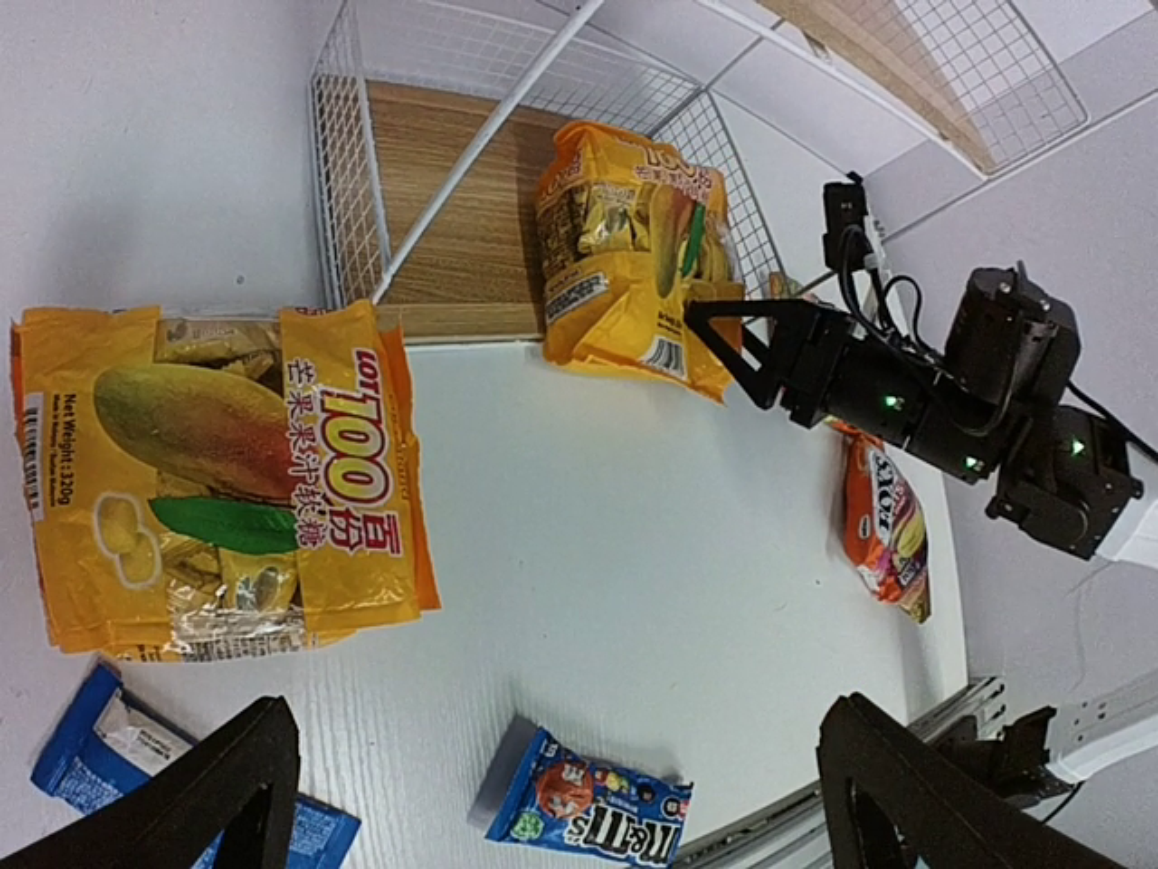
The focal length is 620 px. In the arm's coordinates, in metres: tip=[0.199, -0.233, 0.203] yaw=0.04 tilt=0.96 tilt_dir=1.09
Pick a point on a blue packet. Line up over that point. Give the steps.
Blue packet: at (572, 804)
Spot straight below the gripper: (300, 665)
Error right in the picture: about 0.132 m
Error up in the picture: about -0.070 m
Picture right, in the arm's axes = (cos(yaw), sin(yaw)) = (cos(0.04), sin(0.04)) = (0.999, 0.040)
Picture up, in the arm's axes = (-sin(yaw), cos(yaw)) = (-0.040, 0.999)
Move = error right * picture right + error up * picture up = 0.132 * (0.999, 0.040) + (-0.070) * (-0.040, 0.999) = (0.135, -0.065) m
Goal = tip + move = (0.199, -0.233) + (0.135, -0.065) = (0.334, -0.298) m
Distance to move = sqrt(0.135^2 + (-0.065)^2) = 0.150 m
Lined up already (within 0.02 m)? 0.150 >= 0.02, so no
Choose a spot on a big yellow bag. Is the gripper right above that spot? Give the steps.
Big yellow bag: at (634, 218)
Spot straight below the gripper: (300, 665)
Error right in the picture: about 0.134 m
Error up in the picture: about 0.247 m
Picture right, in the arm's axes = (cos(yaw), sin(yaw)) = (cos(0.04), sin(0.04)) = (0.999, 0.040)
Picture up, in the arm's axes = (-sin(yaw), cos(yaw)) = (-0.040, 0.999)
Move = error right * picture right + error up * picture up = 0.134 * (0.999, 0.040) + 0.247 * (-0.040, 0.999) = (0.124, 0.252) m
Goal = tip + move = (0.199, -0.233) + (0.124, 0.252) = (0.323, 0.019) m
Distance to move = sqrt(0.124^2 + 0.252^2) = 0.281 m
Lined up (within 0.02 m)? 0.281 >= 0.02, so no
